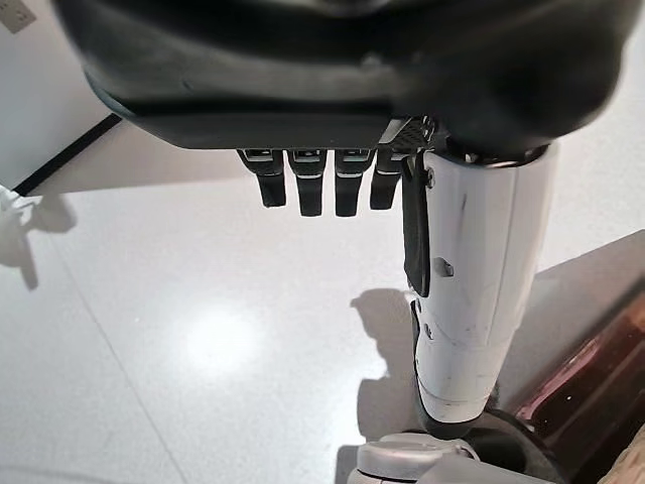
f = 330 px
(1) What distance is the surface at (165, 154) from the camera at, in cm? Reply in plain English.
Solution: The surface at (165, 154) sits 81.0cm from the camera.
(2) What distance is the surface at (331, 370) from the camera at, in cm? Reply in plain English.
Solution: The surface at (331, 370) sits 56.5cm from the camera.
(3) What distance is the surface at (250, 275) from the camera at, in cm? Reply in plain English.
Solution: The surface at (250, 275) sits 65.5cm from the camera.
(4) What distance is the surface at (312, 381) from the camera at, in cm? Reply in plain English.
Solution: The surface at (312, 381) sits 56.4cm from the camera.
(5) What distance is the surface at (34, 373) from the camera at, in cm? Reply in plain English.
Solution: The surface at (34, 373) sits 65.5cm from the camera.
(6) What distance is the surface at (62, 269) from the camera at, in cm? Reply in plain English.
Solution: The surface at (62, 269) sits 73.6cm from the camera.
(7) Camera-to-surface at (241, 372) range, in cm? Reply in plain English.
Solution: The depth of the surface at (241, 372) is 58.9cm.
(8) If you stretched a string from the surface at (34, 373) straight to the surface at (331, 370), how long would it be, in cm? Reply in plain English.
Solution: The surface at (34, 373) and the surface at (331, 370) sit about 60.5cm from each other.
